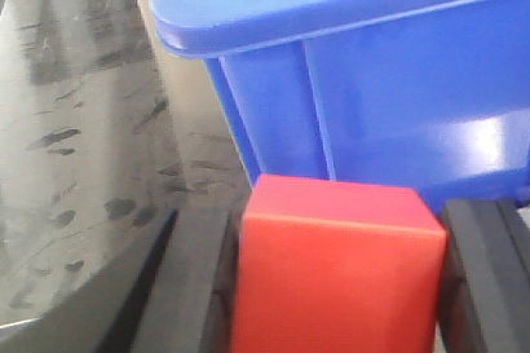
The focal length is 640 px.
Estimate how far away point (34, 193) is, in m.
0.35
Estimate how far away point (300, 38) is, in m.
0.20
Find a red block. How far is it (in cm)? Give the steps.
Pixel: (341, 259)
Opposite edges: (237, 294), (433, 314)
Apparent size = sqrt((433 - 237)**2 + (314 - 294)**2) = 197 px
Physical size ~ 3.3 cm
Distance = focal length * physical size / apparent size = 640 * 3.3 / 197 = 10.7 cm
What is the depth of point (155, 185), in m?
0.35
